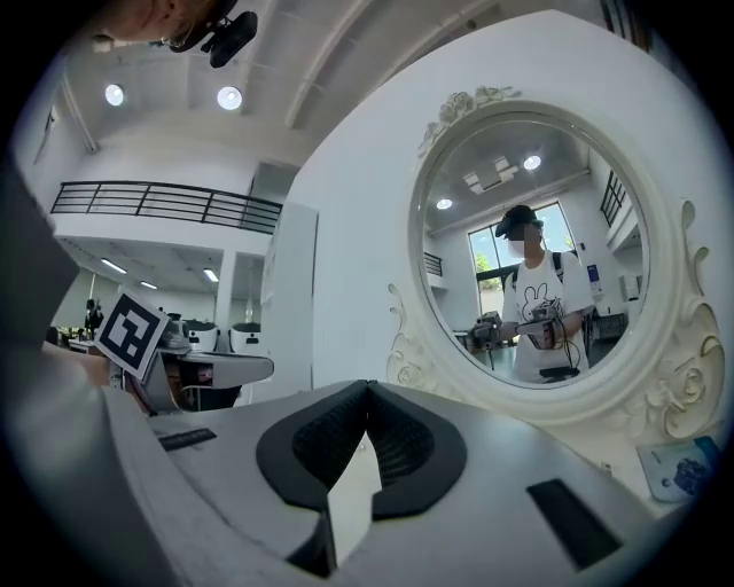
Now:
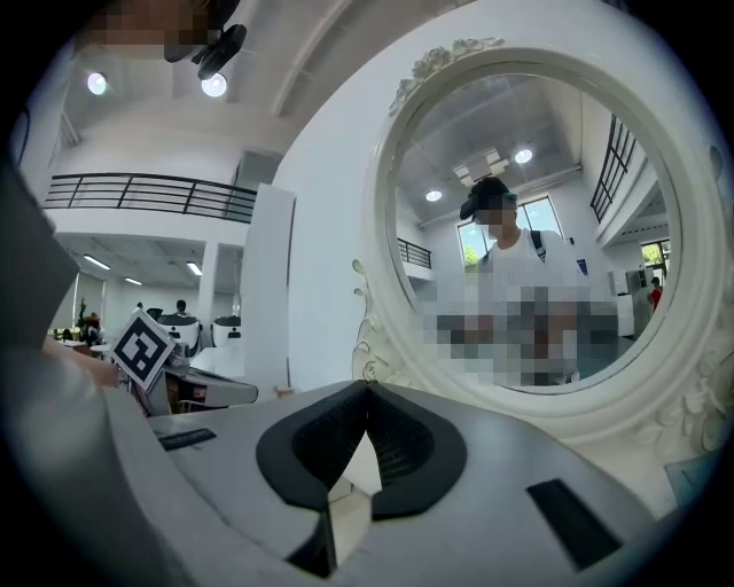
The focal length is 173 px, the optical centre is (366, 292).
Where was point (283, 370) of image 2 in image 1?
[307, 377]
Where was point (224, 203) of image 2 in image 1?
[240, 213]
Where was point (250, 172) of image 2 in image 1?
[265, 182]
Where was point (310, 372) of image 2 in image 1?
[337, 377]
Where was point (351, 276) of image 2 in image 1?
[386, 297]
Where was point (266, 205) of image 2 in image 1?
[292, 222]
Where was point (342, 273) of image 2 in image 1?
[374, 292]
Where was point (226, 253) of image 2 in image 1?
[243, 261]
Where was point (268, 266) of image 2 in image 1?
[294, 279]
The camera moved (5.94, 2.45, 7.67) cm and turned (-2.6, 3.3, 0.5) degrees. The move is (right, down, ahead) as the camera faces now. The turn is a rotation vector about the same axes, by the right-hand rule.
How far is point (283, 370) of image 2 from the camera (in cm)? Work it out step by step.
Match in image 1: (307, 377)
Lens distortion: too large to triangulate
Estimated depth ≈ 89.0 cm
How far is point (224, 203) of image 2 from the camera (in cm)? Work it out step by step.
Match in image 1: (240, 213)
Lens distortion: too large to triangulate
Estimated depth ≈ 270.2 cm
